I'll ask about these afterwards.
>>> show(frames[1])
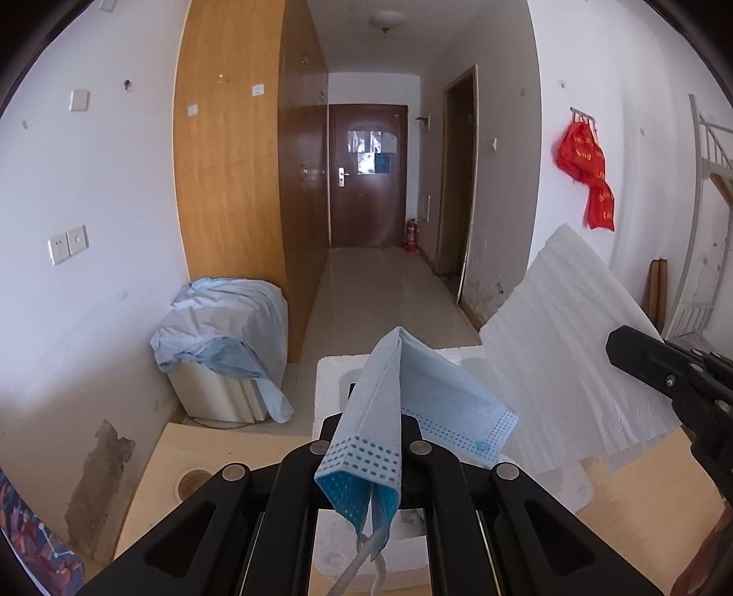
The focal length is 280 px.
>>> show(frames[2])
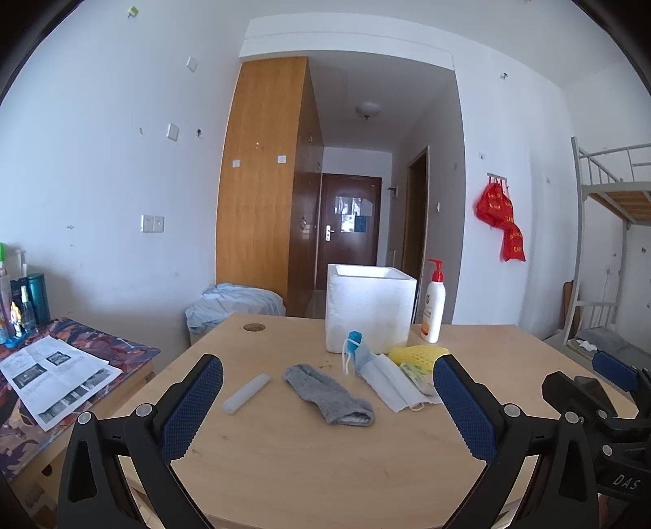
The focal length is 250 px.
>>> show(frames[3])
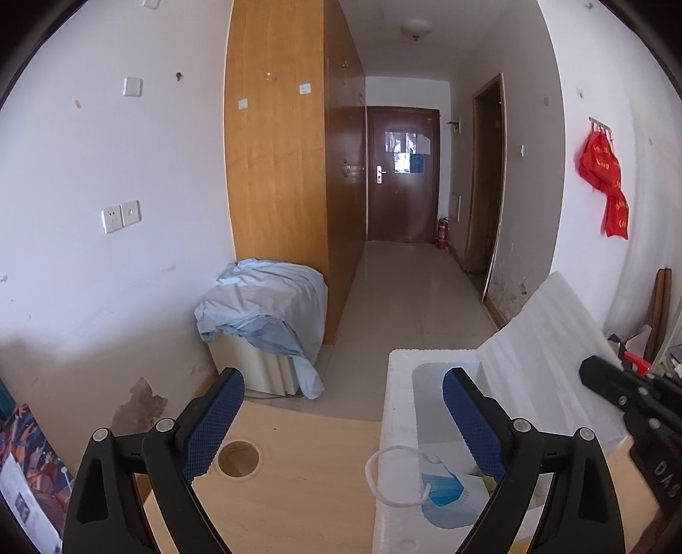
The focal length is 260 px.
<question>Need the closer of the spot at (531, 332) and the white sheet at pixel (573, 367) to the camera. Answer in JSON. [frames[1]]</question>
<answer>{"answer": "white sheet at pixel (573, 367)"}</answer>
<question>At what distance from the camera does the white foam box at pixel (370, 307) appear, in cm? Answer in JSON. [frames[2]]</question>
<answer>{"answer_cm": 47.4}</answer>
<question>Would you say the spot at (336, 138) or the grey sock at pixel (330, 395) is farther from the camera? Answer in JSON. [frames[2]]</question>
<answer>{"answer": "spot at (336, 138)"}</answer>
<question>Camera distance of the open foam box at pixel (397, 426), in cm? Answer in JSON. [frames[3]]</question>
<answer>{"answer_cm": 15.9}</answer>
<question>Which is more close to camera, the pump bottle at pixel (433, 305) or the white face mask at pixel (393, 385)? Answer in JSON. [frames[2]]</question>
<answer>{"answer": "white face mask"}</answer>
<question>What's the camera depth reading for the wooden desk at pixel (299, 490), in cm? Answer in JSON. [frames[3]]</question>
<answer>{"answer_cm": 24.1}</answer>
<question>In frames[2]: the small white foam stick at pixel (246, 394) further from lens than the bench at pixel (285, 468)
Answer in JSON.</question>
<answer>{"answer": true}</answer>
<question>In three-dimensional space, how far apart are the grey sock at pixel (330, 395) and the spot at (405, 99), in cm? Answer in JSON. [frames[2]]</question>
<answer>{"answer_cm": 283.5}</answer>
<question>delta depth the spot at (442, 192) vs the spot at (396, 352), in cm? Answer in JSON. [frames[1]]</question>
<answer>{"answer_cm": 238.7}</answer>
